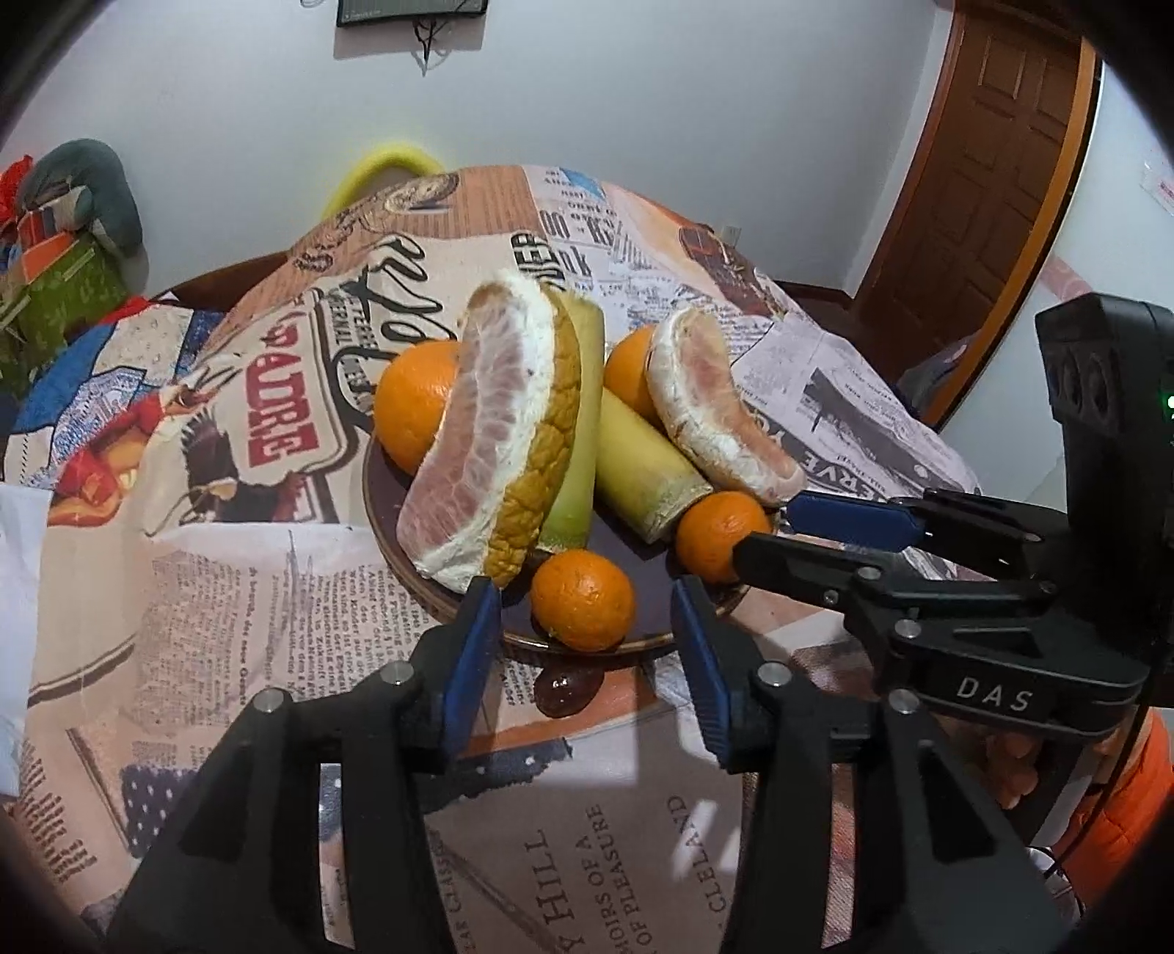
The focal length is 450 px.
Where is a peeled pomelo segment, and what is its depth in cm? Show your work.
Position in the image: (705, 412)
Endpoints: (660, 323), (766, 506)
Span in the image = √((766 − 660)² + (506 − 323)²) = 211 px
Actual span ≈ 9.2 cm
Distance = focal length × actual span ÷ span in the image = 450 × 9.2 ÷ 211 = 19.6 cm
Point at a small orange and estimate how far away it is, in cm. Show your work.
Position in the image: (584, 599)
Endpoints: (537, 569), (629, 633)
Span in the image = √((629 − 537)² + (633 − 569)²) = 112 px
Actual span ≈ 3.4 cm
Distance = focal length × actual span ÷ span in the image = 450 × 3.4 ÷ 112 = 13.7 cm
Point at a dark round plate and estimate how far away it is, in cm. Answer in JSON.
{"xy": [382, 507], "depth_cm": 17.1}
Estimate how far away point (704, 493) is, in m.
0.175
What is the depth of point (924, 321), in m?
1.524
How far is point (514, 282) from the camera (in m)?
0.150
